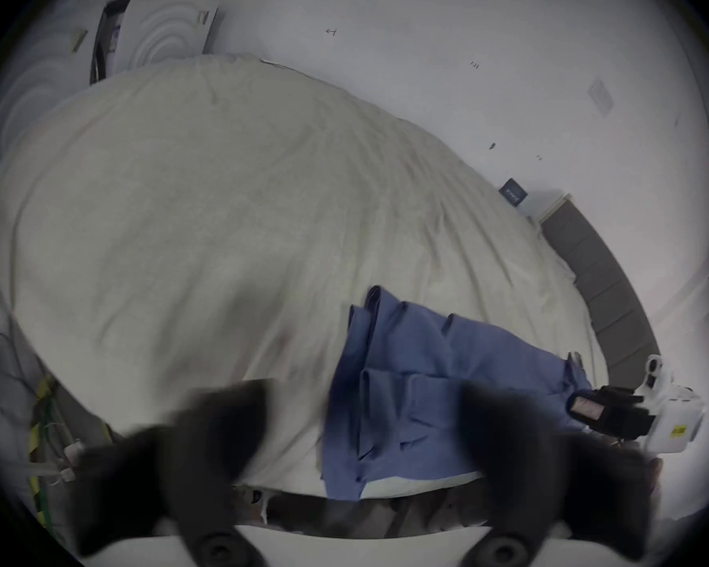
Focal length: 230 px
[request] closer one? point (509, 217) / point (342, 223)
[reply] In the depth comparison of point (509, 217) and point (342, 223), the closer one is point (342, 223).
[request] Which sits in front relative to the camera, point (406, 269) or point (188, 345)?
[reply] Between point (188, 345) and point (406, 269), the nearer to the camera turns out to be point (188, 345).
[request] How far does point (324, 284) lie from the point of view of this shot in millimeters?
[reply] Measured from the camera, point (324, 284) is 191 mm away.
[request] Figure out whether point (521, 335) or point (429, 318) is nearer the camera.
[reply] In this photo, of point (429, 318) and point (521, 335), the one closer to the camera is point (429, 318).
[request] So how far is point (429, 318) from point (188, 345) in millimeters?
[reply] Straight-line distance, point (429, 318) to point (188, 345): 197 mm.
